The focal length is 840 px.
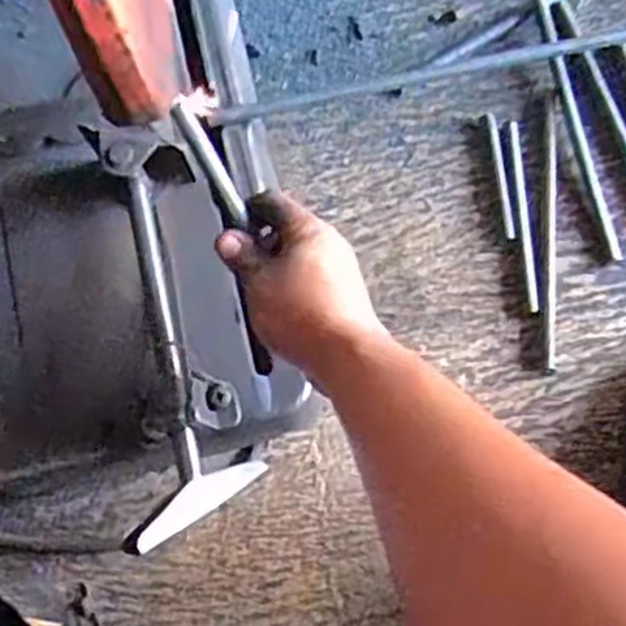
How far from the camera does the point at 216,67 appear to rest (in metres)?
0.67

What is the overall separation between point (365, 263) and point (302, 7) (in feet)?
0.81

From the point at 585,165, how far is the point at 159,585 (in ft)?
1.56

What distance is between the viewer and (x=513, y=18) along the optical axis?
2.391ft

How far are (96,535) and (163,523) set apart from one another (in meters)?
0.15

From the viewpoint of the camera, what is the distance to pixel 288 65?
28.99 inches

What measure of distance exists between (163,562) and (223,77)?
1.253 feet

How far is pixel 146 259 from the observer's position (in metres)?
0.60

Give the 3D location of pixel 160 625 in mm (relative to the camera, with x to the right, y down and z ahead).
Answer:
(-115, 236, 636)

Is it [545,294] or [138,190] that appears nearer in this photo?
[138,190]

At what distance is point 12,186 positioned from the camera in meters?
0.64

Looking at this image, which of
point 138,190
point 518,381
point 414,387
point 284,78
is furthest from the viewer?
point 284,78

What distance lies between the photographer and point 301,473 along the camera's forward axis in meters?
0.66

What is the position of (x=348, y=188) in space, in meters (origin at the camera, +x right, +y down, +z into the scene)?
(0.030, -0.106, 0.706)

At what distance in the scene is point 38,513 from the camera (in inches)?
25.81

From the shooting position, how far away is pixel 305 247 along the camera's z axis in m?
0.46

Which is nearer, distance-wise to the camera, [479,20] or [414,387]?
[414,387]

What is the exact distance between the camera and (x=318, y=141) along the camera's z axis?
0.72 meters

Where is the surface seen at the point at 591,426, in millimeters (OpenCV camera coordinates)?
(217, 88, 646)

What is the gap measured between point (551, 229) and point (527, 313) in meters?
0.07

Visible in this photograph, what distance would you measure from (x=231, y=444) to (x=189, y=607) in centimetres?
12.5

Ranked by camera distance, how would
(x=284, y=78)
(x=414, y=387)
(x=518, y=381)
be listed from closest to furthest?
(x=414, y=387) < (x=518, y=381) < (x=284, y=78)
